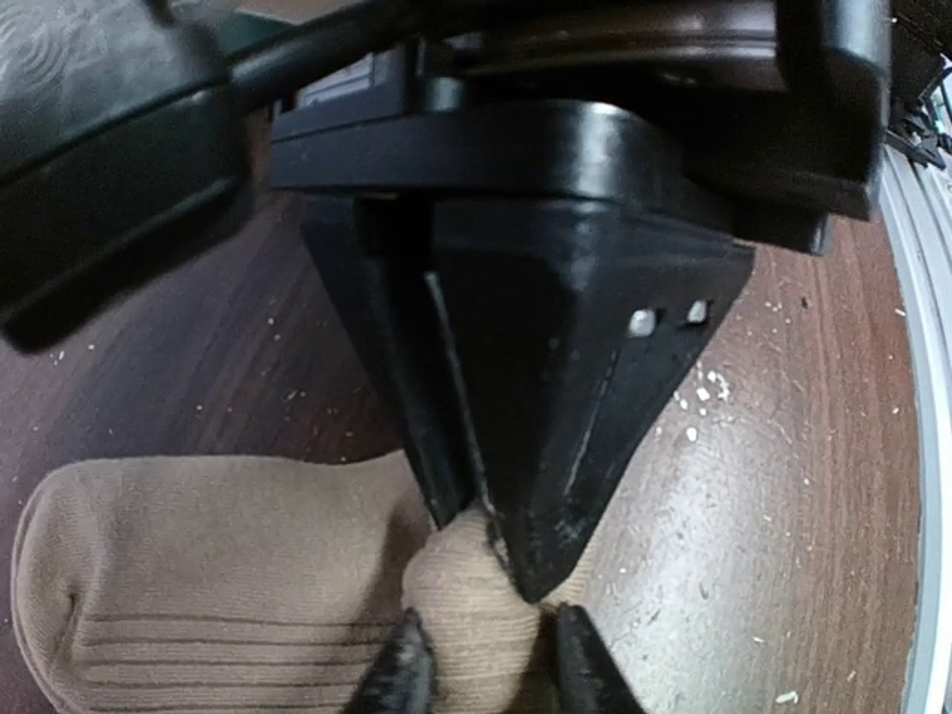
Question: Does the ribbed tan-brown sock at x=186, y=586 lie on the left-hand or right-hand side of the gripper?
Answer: Left for the ribbed tan-brown sock at x=186, y=586.

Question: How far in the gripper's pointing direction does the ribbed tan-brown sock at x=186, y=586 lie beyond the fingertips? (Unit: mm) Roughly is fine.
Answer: The ribbed tan-brown sock at x=186, y=586 is 7 mm ahead.

